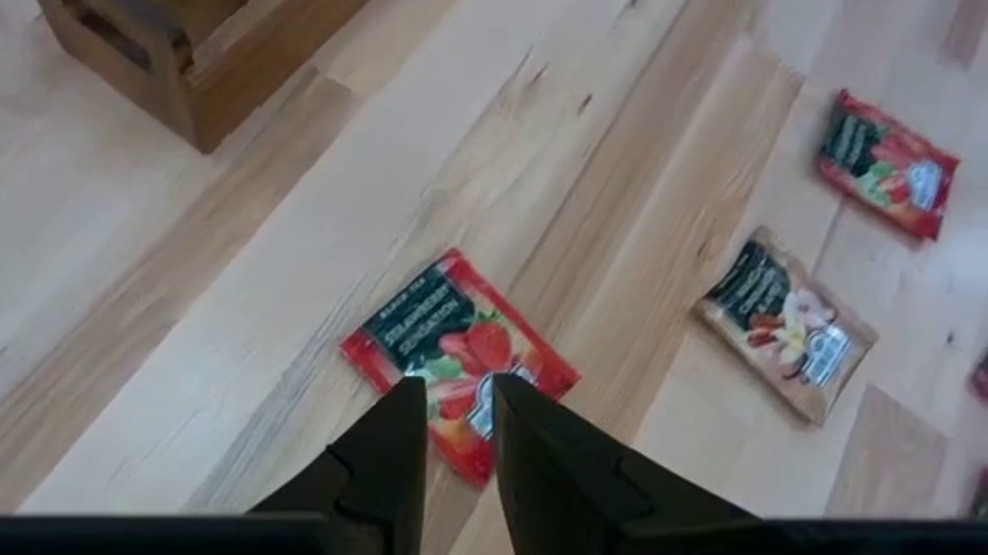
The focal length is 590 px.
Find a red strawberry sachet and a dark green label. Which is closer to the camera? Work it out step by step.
Red strawberry sachet: pixel (882, 161), depth ≈ 31.0 cm
Dark green label: pixel (753, 289), depth ≈ 27.0 cm
Comparison: 27.0 < 31.0
Closer: dark green label
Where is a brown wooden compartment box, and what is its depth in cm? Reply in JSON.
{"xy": [241, 24], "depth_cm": 20.9}
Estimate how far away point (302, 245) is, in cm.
24.1
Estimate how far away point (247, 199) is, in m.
0.242
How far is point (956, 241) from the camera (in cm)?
30.9
